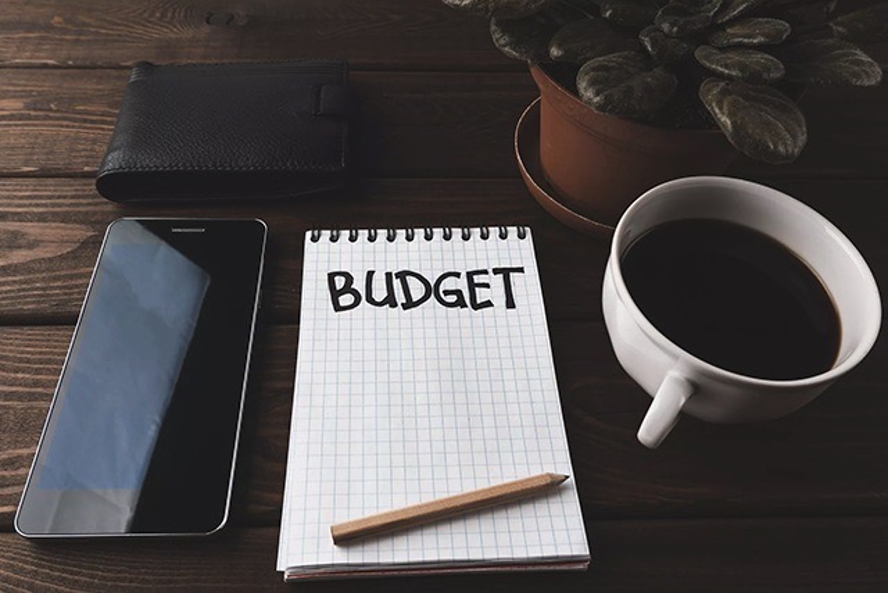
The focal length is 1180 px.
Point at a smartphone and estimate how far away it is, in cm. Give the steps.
Location: (151, 385)
Edges: (99, 535), (207, 221)
Size in pixels = sqrt((207 - 99)^2 + (535 - 221)^2) = 332 px
Physical size ≈ 13.1 cm
Distance = focal length * physical size / size in pixels = 1180 * 13.1 / 332 = 46.6 cm
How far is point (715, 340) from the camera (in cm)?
44.4
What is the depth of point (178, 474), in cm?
44.6
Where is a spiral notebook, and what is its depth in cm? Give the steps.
Location: (425, 404)
Edges: (414, 229), (433, 571)
Size in pixels = sqrt((433 - 414)^2 + (571 - 229)^2) = 343 px
Physical size ≈ 13.6 cm
Distance = focal length * physical size / size in pixels = 1180 * 13.6 / 343 = 46.8 cm
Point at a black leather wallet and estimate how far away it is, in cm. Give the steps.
Location: (229, 132)
Edges: (110, 146), (348, 113)
Size in pixels = sqrt((348 - 110)^2 + (146 - 113)^2) = 240 px
Physical size ≈ 11.1 cm
Distance = focal length * physical size / size in pixels = 1180 * 11.1 / 240 = 54.6 cm
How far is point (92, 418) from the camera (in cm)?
45.9
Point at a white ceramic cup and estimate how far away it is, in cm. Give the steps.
Location: (697, 374)
Edges: (633, 377), (835, 229)
Size in pixels = sqrt((835 - 633)^2 + (377 - 229)^2) = 250 px
Physical size ≈ 9.4 cm
Distance = focal length * physical size / size in pixels = 1180 * 9.4 / 250 = 44.4 cm
